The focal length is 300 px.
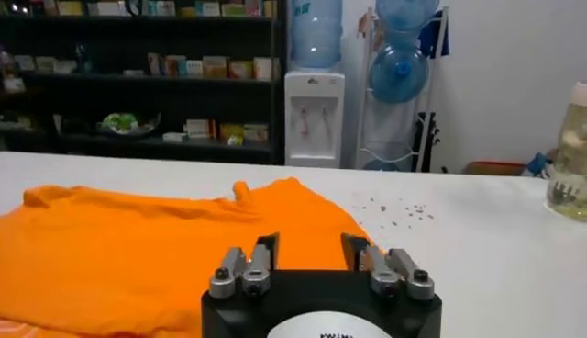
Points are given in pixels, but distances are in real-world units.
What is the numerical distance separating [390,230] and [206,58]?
168.1 cm

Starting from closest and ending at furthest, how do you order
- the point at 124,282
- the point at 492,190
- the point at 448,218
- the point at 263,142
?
1. the point at 124,282
2. the point at 448,218
3. the point at 492,190
4. the point at 263,142

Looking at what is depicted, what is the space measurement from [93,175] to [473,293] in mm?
650

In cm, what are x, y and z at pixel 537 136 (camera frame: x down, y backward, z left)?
(-20.5, -180.8, -146.5)

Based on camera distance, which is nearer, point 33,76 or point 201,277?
point 201,277

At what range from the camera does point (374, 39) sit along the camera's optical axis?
4.963 ft

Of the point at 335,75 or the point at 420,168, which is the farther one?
the point at 420,168

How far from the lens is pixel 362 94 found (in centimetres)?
153.5

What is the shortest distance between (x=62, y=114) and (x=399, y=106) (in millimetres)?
2245

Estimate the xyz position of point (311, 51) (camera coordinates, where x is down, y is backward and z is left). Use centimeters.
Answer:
(-60.1, -152.5, -7.3)

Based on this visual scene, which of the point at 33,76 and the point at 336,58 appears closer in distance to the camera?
the point at 336,58

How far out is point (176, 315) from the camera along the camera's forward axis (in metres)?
0.286

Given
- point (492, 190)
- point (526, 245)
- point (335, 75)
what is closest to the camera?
point (526, 245)

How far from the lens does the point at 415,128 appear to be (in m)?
1.815

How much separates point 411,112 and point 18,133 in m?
2.572

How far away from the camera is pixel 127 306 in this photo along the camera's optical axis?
0.294 meters

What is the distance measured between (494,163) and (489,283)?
1858mm

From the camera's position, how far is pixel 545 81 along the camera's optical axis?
169.5 cm

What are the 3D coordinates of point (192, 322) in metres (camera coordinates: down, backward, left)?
(0.142, -0.278, 0.098)

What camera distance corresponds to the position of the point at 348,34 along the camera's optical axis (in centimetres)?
172.0

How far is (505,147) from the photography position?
73.09 inches

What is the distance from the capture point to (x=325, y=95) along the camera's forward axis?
1503 millimetres

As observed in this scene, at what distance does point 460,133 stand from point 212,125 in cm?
156.3
